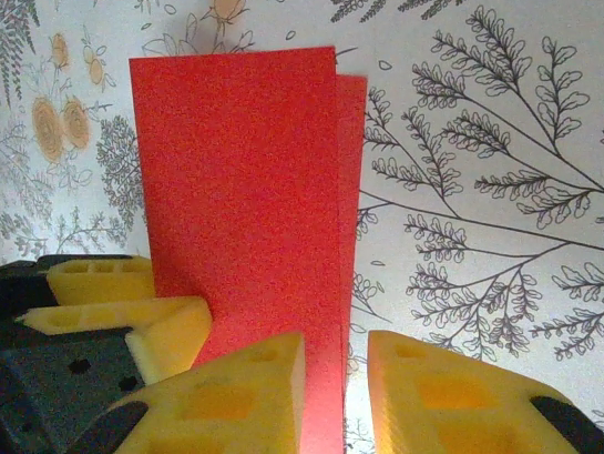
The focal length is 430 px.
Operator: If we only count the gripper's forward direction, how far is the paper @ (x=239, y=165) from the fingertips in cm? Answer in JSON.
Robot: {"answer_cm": 7.4}
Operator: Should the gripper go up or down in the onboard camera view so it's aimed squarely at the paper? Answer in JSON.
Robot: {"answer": "up"}
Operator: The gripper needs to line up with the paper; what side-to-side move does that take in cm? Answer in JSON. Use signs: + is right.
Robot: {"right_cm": -3.3}
